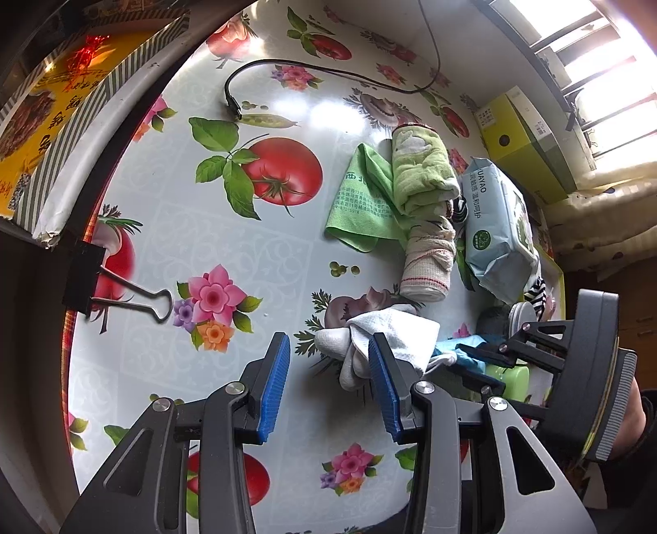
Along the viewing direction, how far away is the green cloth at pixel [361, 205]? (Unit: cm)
Maybe 20.5 centimeters.
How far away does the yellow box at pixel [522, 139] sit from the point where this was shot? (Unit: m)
That's 0.296 meters.
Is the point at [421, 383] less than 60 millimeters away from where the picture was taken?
No
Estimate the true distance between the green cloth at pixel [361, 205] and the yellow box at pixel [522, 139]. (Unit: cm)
That's roughly 37.5 centimeters.
